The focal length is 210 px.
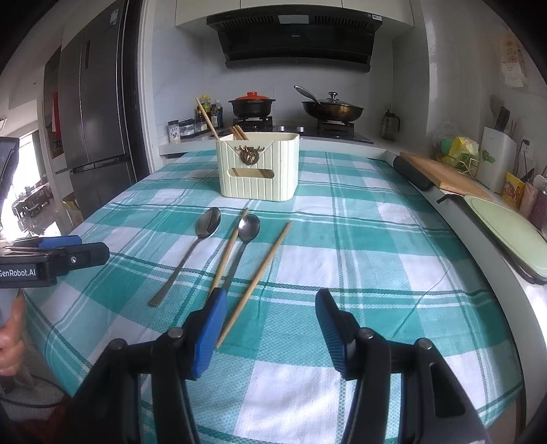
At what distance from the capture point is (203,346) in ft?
0.229

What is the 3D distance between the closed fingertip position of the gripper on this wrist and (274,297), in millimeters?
103

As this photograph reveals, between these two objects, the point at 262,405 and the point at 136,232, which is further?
the point at 136,232

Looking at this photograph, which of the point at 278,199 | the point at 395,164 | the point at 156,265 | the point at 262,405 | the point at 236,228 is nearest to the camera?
the point at 262,405

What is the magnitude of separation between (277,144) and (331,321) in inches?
13.31

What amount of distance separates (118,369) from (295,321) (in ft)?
0.578

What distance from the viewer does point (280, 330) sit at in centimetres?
19.1

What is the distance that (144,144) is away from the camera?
78.9 cm

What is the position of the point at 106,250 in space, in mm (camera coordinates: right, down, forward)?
(-136, 12, 135)

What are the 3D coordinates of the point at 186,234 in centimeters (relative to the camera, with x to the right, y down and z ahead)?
(-13.9, -0.3, 33.3)

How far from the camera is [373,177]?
1.836 ft

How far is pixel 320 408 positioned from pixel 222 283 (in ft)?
0.575

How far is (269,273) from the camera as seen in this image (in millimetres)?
259

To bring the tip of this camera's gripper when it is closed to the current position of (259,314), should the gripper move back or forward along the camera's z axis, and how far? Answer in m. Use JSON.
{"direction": "forward", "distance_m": 0.079}

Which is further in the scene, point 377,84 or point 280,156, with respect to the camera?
point 377,84

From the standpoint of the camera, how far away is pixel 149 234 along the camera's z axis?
0.334 m

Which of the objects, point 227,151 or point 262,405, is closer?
point 262,405

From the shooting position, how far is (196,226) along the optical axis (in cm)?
35.1

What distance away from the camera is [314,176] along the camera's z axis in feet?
1.799

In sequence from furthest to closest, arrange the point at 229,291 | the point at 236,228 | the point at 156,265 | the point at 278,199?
the point at 278,199 > the point at 236,228 > the point at 156,265 > the point at 229,291

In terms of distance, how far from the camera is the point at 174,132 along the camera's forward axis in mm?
867

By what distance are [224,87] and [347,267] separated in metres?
1.426

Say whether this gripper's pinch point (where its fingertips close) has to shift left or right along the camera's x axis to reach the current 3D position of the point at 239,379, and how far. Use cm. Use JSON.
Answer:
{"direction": "left", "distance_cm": 2.7}

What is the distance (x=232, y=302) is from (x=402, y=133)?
1231 mm

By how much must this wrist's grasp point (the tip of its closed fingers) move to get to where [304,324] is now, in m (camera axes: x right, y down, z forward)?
(0.034, 0.052, 0.068)

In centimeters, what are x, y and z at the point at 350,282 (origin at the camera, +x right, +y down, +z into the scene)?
(9.9, 5.7, 24.1)

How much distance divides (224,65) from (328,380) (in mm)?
1599
